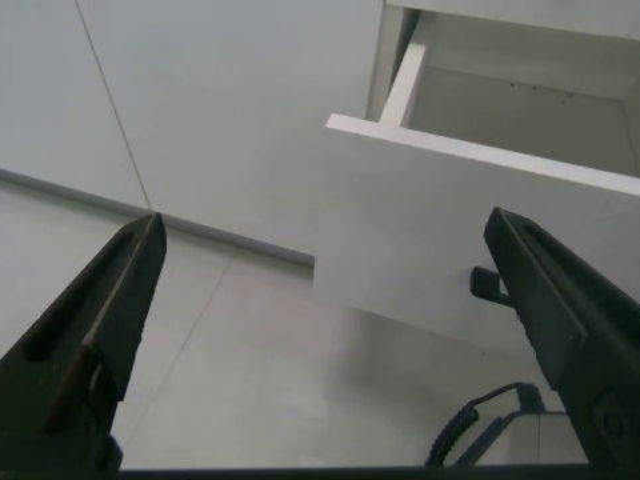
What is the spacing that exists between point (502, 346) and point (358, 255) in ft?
0.547

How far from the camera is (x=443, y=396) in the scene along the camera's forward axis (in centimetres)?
74.0

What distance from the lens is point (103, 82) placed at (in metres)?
0.618

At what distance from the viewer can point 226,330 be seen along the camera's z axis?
31.19 inches

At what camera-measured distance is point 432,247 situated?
0.362 m

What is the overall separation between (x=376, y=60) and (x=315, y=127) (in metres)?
0.120

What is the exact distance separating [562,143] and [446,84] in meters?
0.181

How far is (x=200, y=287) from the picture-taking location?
0.845 m

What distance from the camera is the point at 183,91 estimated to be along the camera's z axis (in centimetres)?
59.0

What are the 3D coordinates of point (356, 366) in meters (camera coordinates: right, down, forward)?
(0.061, 0.217, 0.764)

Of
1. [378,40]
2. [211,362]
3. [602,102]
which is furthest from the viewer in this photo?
[211,362]

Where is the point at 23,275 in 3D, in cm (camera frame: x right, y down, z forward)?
(-59.0, 7.0, 83.9)

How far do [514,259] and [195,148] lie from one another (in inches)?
24.06

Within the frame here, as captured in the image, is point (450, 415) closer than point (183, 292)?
Yes

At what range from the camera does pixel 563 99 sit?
2.153 feet

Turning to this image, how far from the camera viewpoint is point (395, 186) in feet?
1.076

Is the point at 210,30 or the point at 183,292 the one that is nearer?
the point at 210,30

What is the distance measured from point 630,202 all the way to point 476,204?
3.52 inches

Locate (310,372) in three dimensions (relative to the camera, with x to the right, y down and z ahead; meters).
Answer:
(-0.019, 0.227, 0.753)

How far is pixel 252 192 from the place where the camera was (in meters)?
0.699

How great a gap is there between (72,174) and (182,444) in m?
0.524

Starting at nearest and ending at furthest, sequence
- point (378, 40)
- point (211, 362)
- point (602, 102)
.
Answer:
point (378, 40), point (602, 102), point (211, 362)

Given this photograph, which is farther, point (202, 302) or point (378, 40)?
point (202, 302)
